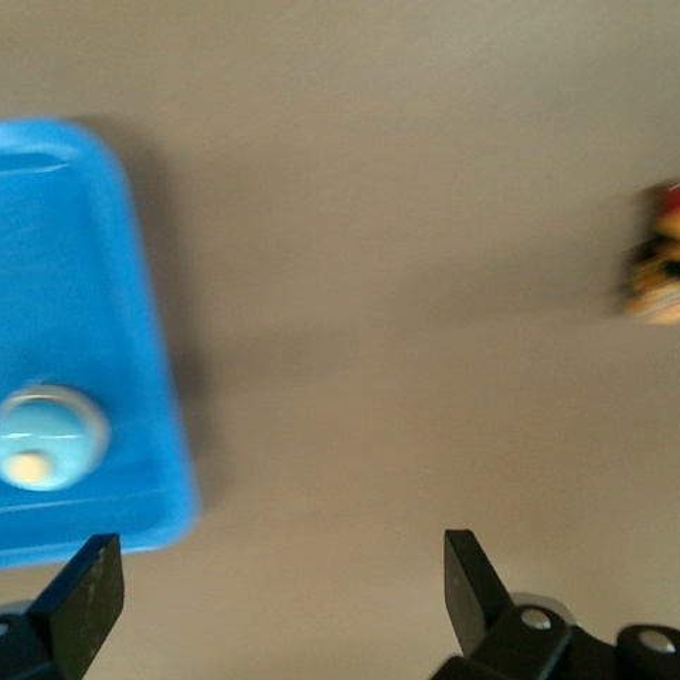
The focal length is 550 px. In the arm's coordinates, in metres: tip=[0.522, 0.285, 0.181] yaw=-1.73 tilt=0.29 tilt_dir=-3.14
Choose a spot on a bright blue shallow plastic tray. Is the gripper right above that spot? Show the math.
Bright blue shallow plastic tray: at (6, 284)
Spot straight below the gripper: (283, 322)
Gap right in the picture ≈ -0.157 m
Gap up in the picture ≈ 0.030 m
Picture right, in the arm's axes = (cos(yaw), sin(yaw)) = (cos(-1.73), sin(-1.73)) = (-0.159, -0.987)
Picture up, in the arm's axes = (-sin(yaw), cos(yaw)) = (0.987, -0.159)
Move = gap right × picture right + gap up × picture up = -0.157 × (-0.159, -0.987) + 0.030 × (0.987, -0.159) = (0.055, 0.150) m
Goal = tip + move = (0.522, 0.285) + (0.055, 0.150) = (0.577, 0.435) m
Distance to move = √(0.055² + 0.150²) = 0.160 m
Lined up (within 0.02 m)? 0.160 ≥ 0.02, so no
